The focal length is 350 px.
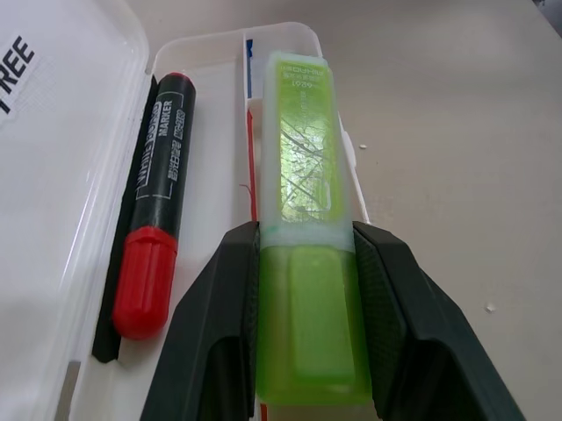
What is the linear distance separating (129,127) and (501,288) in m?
0.156

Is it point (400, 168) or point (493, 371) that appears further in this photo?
point (400, 168)

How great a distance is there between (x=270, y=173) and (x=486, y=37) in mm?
185

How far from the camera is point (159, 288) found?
112 millimetres

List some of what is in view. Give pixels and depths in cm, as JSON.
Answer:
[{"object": "green marker", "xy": [304, 183], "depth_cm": 10.4}]

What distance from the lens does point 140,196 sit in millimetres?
131

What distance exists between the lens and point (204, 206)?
0.151 meters

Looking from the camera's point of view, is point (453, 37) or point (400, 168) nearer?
point (400, 168)

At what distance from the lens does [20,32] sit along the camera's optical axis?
0.374ft

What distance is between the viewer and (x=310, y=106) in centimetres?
12.5

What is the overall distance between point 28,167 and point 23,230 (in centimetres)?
2.0

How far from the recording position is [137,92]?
161 millimetres

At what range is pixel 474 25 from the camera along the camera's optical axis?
0.214m

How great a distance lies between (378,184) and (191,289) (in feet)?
0.320

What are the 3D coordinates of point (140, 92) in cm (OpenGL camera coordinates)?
(-6.6, 5.6, -16.2)

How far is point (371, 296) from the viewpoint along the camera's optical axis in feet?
0.253

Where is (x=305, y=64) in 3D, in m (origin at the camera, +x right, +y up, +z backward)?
(0.010, 0.059, -0.138)

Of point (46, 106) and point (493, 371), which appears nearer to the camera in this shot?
point (493, 371)
